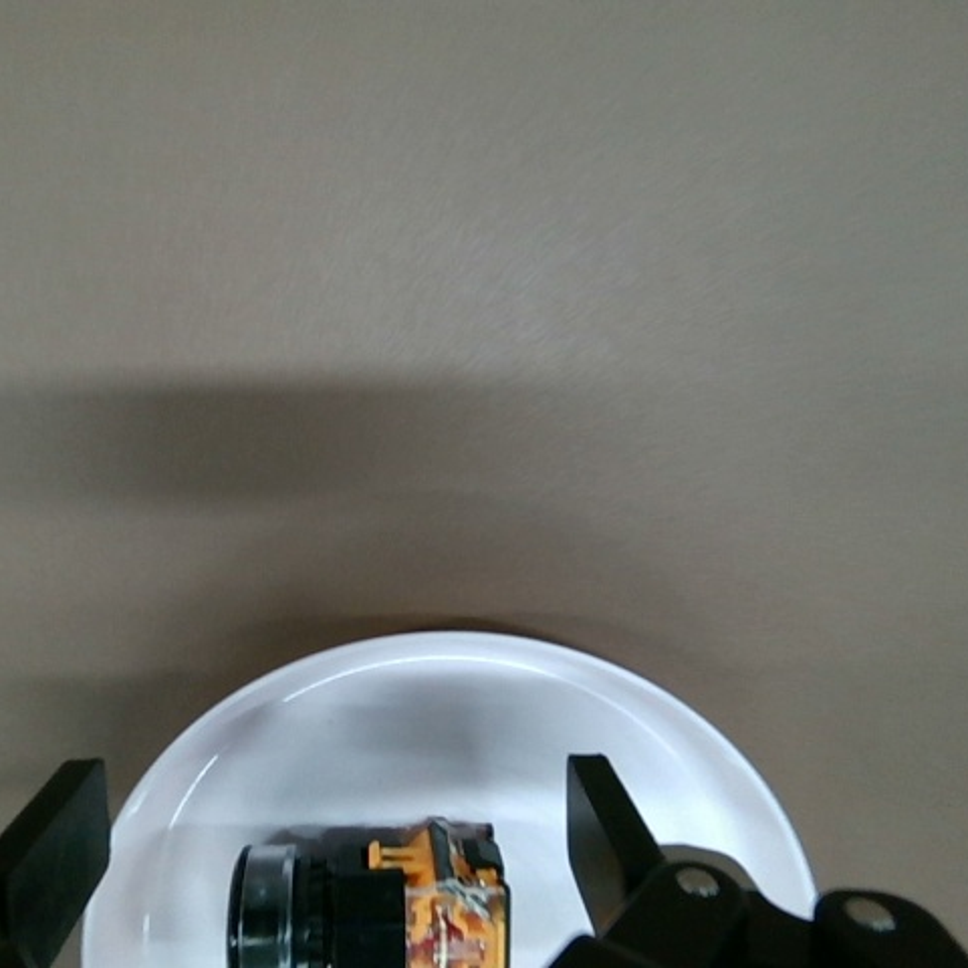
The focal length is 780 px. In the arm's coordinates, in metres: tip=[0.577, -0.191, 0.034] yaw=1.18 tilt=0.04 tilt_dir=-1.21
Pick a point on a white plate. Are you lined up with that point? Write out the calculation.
White plate: at (398, 731)
Spot straight below the gripper: (347, 705)
Offset right in the image ≈ 0.013 m
Offset up in the image ≈ -0.008 m
Image right, in the arm's axes = (cos(yaw), sin(yaw)) = (cos(1.18), sin(1.18)) = (0.381, 0.925)
Image up, in the arm's axes = (-sin(yaw), cos(yaw)) = (-0.925, 0.381)
Move = offset right × image right + offset up × image up = 0.013 × (0.381, 0.925) + (-0.008) × (-0.925, 0.381) = (0.012, 0.009) m
Goal = tip + move = (0.577, -0.191) + (0.012, 0.009) = (0.589, -0.182) m
Length of the move = √(0.012² + 0.009²) = 0.015 m
Lined up (within 0.02 m)? 0.015 < 0.02, so yes
